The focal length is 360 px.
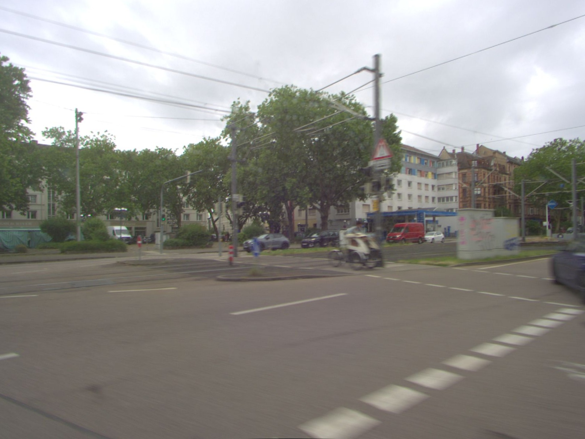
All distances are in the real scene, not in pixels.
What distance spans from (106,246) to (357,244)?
2538 centimetres

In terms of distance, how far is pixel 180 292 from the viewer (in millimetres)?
8316

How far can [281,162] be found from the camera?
46.0 metres

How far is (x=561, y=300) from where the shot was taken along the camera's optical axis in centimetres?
782

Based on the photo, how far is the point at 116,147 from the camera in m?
58.3

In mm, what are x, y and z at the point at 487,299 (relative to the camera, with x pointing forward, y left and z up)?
(7690, -4184, -1635)

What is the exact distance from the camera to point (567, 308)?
22.8 ft

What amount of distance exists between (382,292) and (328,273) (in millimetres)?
2969

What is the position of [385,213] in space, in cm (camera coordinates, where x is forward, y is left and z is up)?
(6738, -1740, 117)

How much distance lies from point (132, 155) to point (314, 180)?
33.8m

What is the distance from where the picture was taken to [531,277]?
1106 cm

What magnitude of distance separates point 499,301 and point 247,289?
221 inches

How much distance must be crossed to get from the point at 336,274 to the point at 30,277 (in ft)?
32.0

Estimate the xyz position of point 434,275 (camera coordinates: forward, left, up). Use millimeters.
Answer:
(11316, -4475, -1688)

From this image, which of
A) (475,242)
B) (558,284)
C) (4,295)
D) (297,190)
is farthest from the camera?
(297,190)

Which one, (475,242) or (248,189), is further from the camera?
(248,189)

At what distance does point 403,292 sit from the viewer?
8.38 m

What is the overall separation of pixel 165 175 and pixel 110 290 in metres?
56.1

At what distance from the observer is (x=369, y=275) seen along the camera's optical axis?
11.1 meters

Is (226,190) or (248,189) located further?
(226,190)

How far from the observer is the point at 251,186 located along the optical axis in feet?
181

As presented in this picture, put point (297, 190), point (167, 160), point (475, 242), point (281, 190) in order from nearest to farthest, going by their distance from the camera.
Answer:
point (475, 242) → point (297, 190) → point (281, 190) → point (167, 160)

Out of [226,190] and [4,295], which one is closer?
[4,295]
